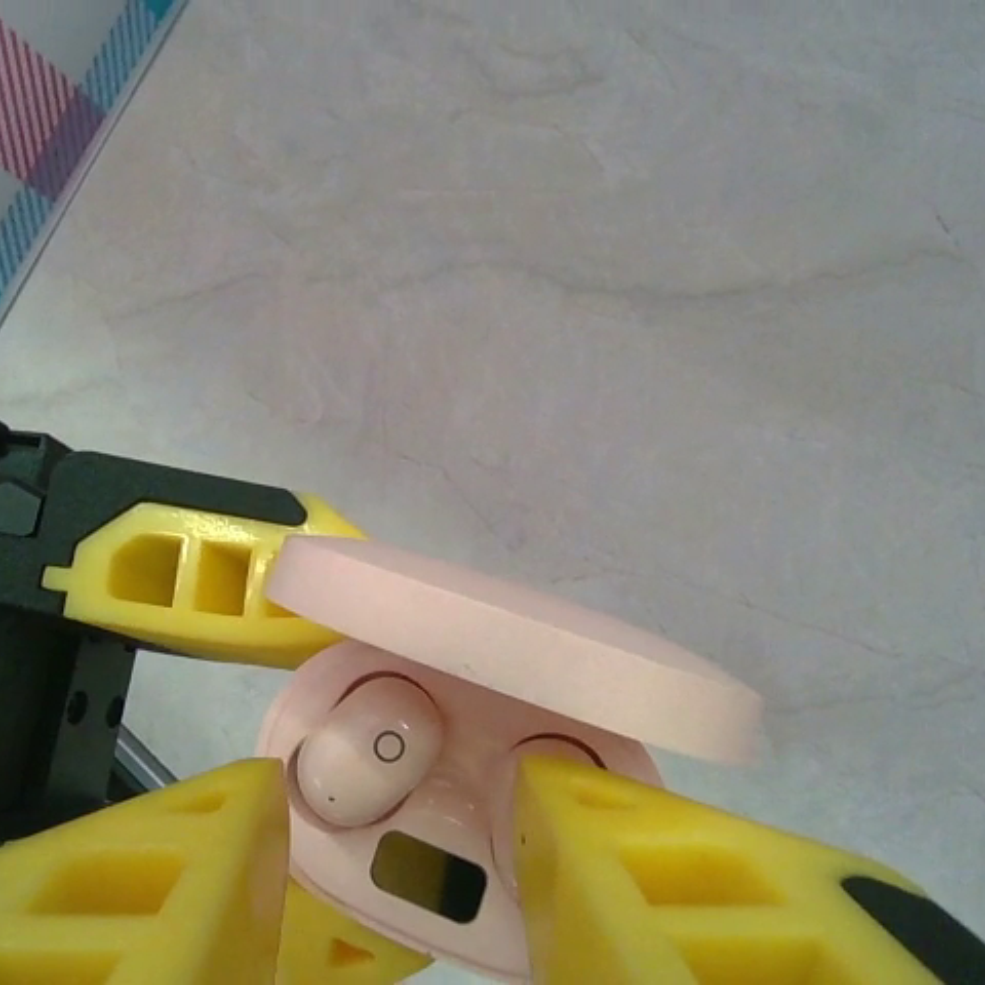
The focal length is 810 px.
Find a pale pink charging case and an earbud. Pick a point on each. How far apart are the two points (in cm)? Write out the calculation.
Pale pink charging case: at (520, 665), depth ≈ 7.8 cm
Earbud: at (368, 754), depth ≈ 10.8 cm
Gap across the image ≈ 2.4 cm
Depth gap = 10.8 - 7.8 = 3.0 cm
Total distance = sqrt(gap across the image^2 + depth gap^2) = sqrt(2.4^2 + 3.0^2) = 3.8 cm
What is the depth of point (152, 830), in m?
0.072
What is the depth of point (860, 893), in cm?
6.0
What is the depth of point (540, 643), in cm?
7.8
